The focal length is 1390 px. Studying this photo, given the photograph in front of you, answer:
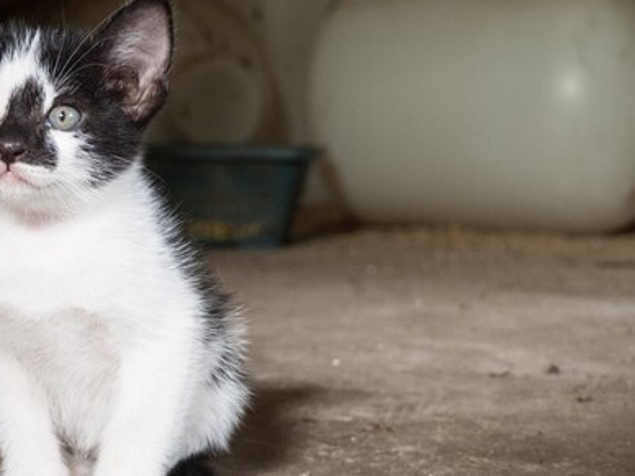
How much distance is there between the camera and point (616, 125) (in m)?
4.71

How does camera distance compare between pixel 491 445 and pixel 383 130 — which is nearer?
pixel 491 445

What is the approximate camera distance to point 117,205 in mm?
1768

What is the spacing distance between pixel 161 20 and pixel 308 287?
213cm

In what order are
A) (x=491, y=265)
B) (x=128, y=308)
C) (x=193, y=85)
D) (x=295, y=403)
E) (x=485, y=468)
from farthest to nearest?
1. (x=193, y=85)
2. (x=491, y=265)
3. (x=295, y=403)
4. (x=485, y=468)
5. (x=128, y=308)

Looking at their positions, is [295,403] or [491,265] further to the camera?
[491,265]

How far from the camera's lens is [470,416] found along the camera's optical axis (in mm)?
2359

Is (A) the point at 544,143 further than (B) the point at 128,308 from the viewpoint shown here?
Yes

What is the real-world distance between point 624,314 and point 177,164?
5.84 feet

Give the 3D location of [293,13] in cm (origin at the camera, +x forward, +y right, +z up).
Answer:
(586, -10, 94)

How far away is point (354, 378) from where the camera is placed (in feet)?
8.77

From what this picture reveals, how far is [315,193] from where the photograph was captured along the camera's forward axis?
6.09m

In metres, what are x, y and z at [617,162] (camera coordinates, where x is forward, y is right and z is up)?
(4.73, 1.02, 0.26)

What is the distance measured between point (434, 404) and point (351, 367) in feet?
1.18

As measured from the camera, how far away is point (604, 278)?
4.03 metres

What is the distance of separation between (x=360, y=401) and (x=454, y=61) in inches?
104

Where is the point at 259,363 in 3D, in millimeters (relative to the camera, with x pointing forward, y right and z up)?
(2816, -118, -255)

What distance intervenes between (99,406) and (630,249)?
3158 millimetres

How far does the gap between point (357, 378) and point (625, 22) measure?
250cm

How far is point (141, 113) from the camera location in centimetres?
178

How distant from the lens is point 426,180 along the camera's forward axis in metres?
4.95

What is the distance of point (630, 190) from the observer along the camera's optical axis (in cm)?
479

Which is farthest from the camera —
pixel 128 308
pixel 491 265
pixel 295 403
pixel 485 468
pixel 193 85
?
pixel 193 85
